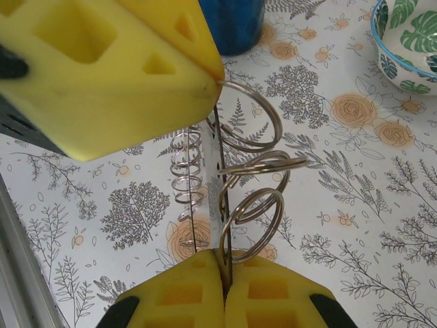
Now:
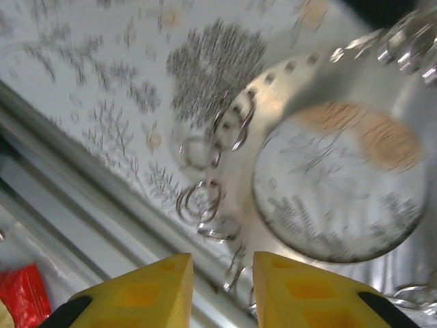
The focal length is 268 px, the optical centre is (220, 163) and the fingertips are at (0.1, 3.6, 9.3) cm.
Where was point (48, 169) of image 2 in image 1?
out of view
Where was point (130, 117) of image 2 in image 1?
[70, 220]
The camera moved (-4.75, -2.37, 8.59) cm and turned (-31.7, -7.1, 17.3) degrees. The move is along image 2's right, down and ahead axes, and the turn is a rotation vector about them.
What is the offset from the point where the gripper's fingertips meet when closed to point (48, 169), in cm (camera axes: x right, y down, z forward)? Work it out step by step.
Match in image 1: out of view, so can't triangulate
Estimated depth ~ 19.5 cm
Right of the camera ~ -12.7 cm
Down from the camera ~ 0.4 cm
From the fingertips = (right, down, depth) - fingertips = (-12.7, 0.4, 19.5) - (0.1, 3.6, 9.3) = (-12.8, -3.2, 10.2) cm
If I closed now, would that point be between the fingertips? no
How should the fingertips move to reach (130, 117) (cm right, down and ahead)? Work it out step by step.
Match in image 1: (70, 220)
Lens distortion: small, but the parallax is too slight for a reliable depth
Estimated depth ~ 16.8 cm
Right of the camera = (x - centre x) * depth / focal length = (130 - 220) * 16.8 / 268 = -5.6 cm
Down from the camera = (y - centre y) * depth / focal length = (117 - 163) * 16.8 / 268 = -2.9 cm
From the fingertips = (right, down, depth) - fingertips = (-5.6, -2.9, 16.8) - (0.1, 3.6, 9.3) = (-5.7, -6.5, 7.5) cm
If I closed now, would that point be between the fingertips? no
